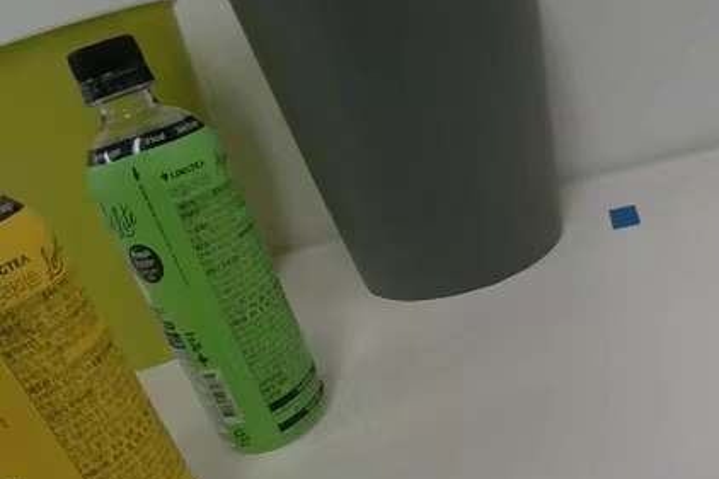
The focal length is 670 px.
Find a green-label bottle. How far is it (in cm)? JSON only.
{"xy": [169, 195], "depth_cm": 29.0}
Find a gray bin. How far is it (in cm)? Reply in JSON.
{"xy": [413, 70], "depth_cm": 37.6}
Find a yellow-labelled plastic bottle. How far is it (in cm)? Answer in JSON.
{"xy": [77, 440], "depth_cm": 23.8}
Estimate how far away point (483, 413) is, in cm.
32.8
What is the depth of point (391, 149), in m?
0.402
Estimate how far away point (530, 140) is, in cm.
42.7
